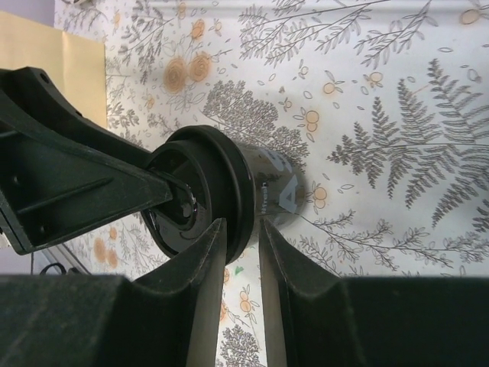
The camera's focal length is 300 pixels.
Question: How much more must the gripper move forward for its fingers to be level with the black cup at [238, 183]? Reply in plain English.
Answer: Ignoring sideways offset, the black cup at [238, 183] is ahead of the fingertips along the approach axis by 2.2 centimeters.

